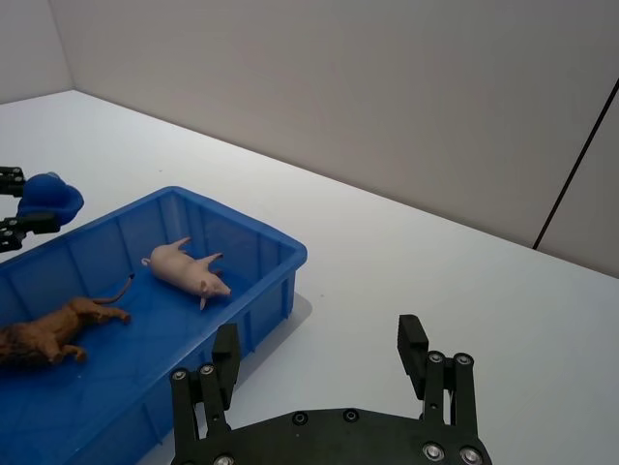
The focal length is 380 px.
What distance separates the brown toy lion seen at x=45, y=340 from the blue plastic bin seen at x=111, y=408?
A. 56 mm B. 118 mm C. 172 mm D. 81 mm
B
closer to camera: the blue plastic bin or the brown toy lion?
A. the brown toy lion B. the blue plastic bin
B
